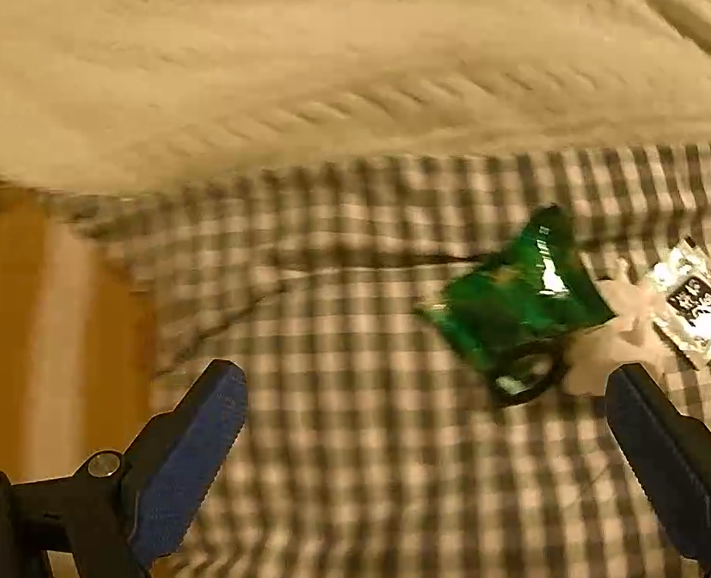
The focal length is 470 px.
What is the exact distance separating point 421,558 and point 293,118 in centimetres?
25.0

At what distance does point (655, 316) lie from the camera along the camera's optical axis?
0.732ft

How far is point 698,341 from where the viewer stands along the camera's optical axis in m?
0.213

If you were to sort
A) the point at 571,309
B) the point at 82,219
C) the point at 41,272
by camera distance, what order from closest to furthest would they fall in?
the point at 41,272, the point at 571,309, the point at 82,219

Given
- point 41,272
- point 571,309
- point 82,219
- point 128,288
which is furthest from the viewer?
point 82,219

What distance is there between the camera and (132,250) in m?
0.283

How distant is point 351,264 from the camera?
0.258 metres

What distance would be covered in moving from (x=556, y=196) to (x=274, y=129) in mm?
171

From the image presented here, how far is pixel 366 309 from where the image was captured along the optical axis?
247 millimetres

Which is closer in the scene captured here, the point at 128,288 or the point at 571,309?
the point at 571,309

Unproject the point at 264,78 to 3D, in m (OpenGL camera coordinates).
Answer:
(-0.065, 0.137, -0.289)

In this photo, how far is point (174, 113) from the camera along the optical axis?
299mm

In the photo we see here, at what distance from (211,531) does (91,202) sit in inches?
8.75

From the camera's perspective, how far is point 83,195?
29.3 cm

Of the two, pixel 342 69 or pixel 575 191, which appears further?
pixel 342 69

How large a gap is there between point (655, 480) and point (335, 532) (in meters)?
0.178

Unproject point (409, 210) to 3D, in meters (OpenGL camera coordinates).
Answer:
(0.029, 0.043, -0.255)

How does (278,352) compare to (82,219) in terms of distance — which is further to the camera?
(82,219)

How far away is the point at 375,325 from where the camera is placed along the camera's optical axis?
243mm

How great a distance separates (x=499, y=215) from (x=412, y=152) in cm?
6.1

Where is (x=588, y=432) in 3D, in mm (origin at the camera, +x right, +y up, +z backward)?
(115, -77, -212)

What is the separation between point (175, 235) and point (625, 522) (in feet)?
0.961

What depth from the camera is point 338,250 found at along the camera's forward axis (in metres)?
0.256
